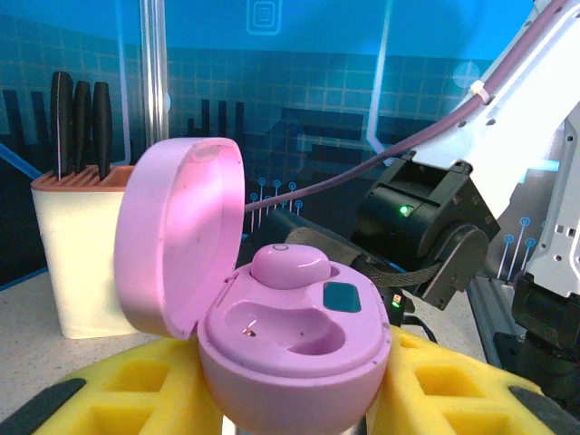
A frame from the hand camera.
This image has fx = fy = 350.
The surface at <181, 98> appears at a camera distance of eighty-two centimetres.
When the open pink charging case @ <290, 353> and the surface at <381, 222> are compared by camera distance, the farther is the surface at <381, 222>.
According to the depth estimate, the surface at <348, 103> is seventy-one centimetres from the camera.
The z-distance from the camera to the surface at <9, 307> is fifty centimetres.
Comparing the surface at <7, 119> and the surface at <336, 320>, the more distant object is the surface at <7, 119>.
